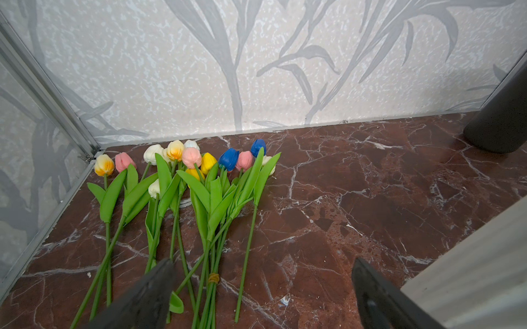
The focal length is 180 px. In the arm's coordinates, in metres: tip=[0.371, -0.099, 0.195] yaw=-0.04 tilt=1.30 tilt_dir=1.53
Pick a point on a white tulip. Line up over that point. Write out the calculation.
White tulip: pixel (156, 146)
Spot straight below the gripper: below the image
Error right in the image: about -0.231 m
Error up in the image: about 0.295 m
Image right, in the arm's axes = (cos(yaw), sin(yaw)) = (cos(-0.04), sin(-0.04)) = (0.999, -0.040)
Image up, in the arm's axes = (-sin(yaw), cos(yaw)) = (0.040, 0.999)
Move = error right * image right + error up * image up = -0.231 * (0.999, -0.040) + 0.295 * (0.040, 0.999) = (-0.219, 0.304) m
Goal = tip + move = (0.371, -0.099) + (-0.219, 0.304) = (0.152, 0.205) m
Distance to move = sqrt((-0.219)^2 + 0.304^2) = 0.375 m
Lined up already (within 0.02 m)? 0.375 >= 0.02, so no
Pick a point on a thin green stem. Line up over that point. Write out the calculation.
Thin green stem: pixel (240, 292)
Spot straight below the gripper: below the image
Error right in the image: about -0.027 m
Error up in the image: about 0.039 m
Image right, in the arm's axes = (cos(yaw), sin(yaw)) = (cos(-0.04), sin(-0.04)) = (0.999, -0.040)
Image up, in the arm's axes = (-sin(yaw), cos(yaw)) = (0.040, 0.999)
Move = error right * image right + error up * image up = -0.027 * (0.999, -0.040) + 0.039 * (0.040, 0.999) = (-0.025, 0.040) m
Goal = tip + move = (0.371, -0.099) + (-0.025, 0.040) = (0.346, -0.059) m
Distance to move = sqrt((-0.025)^2 + 0.040^2) = 0.047 m
Lined up already (within 0.02 m)? 0.047 >= 0.02, so no
